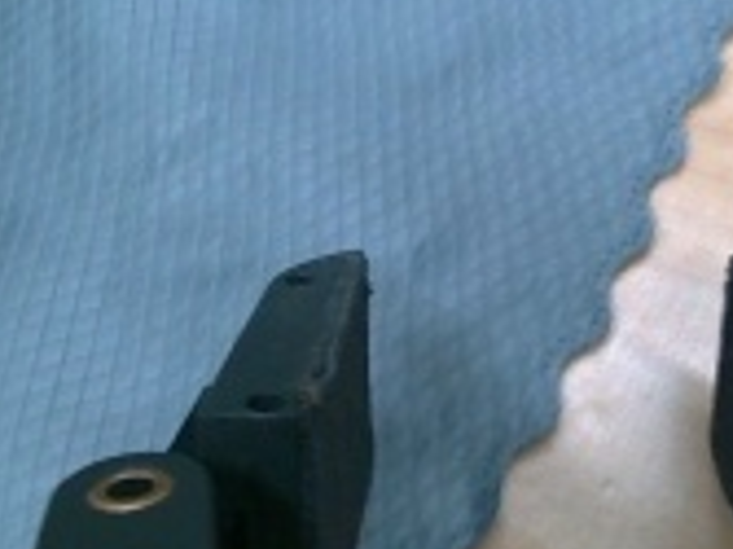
Give me the range from the camera to the spot at pixel (318, 437). Use cm. A rough figure will do.
About 7 cm from the camera.
how much further is the spot at pixel (190, 90) than the spot at pixel (173, 397) from the cam
Use cm. A rough figure will do.
by 2 cm
In this picture, how far from the camera is the spot at pixel (204, 129)? Use cm. A rough figure will do.
The spot at pixel (204, 129) sits about 14 cm away.
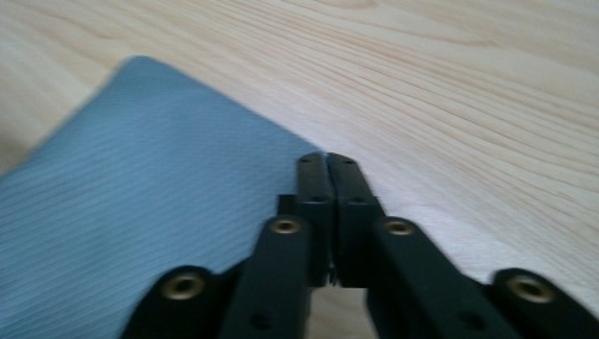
Give me the range from the camera to the spot at pixel (502, 130). Use cm. A rough figure will do.
About 13 cm from the camera.
In this picture, how far from the camera is the spot at pixel (41, 245)? Use cm. A rough figure will do.
The spot at pixel (41, 245) sits about 9 cm away.
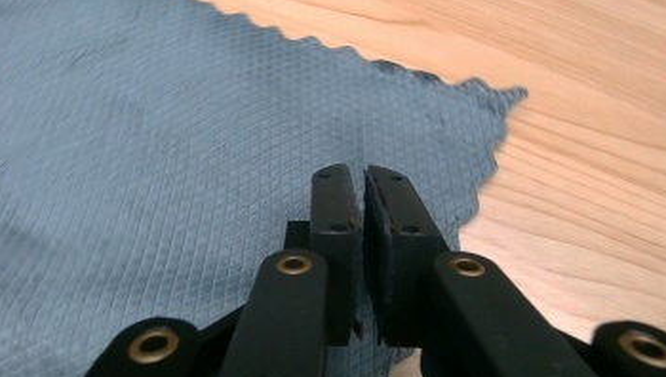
Give me the range from the camera to the spot at pixel (665, 261). Use cm. A rough figure will do.
About 11 cm from the camera.
In this picture, how far from the camera is the spot at pixel (67, 324)? Use cm. A rough figure will do.
The spot at pixel (67, 324) sits about 8 cm away.
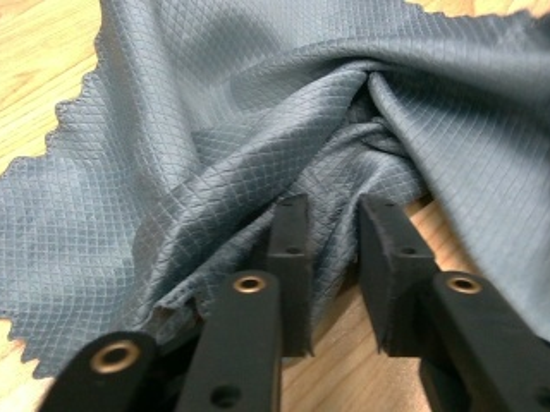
Give me the range from the camera to the spot at pixel (385, 215). Use cm. A rough figure will do.
About 9 cm from the camera.
In this picture, how far from the camera is the spot at pixel (342, 194)? Use cm. A rough figure will do.
The spot at pixel (342, 194) sits about 10 cm away.
